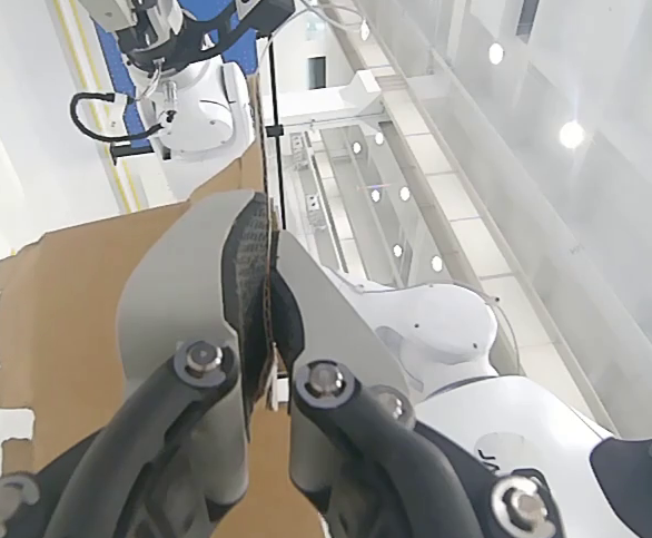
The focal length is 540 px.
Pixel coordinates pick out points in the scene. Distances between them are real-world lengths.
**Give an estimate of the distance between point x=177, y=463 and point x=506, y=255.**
603.6 centimeters

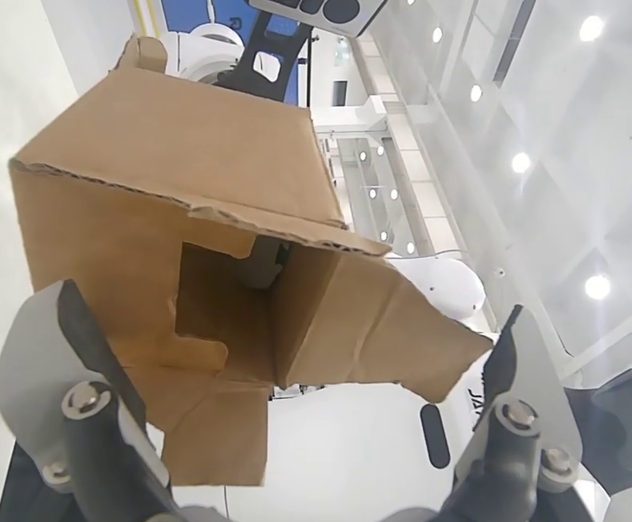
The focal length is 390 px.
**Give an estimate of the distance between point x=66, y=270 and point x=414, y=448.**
41.8 centimeters

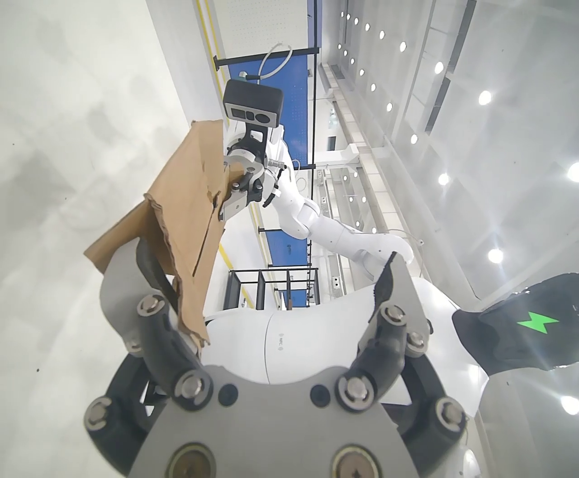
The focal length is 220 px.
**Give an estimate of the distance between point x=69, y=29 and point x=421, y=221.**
575.4 centimeters

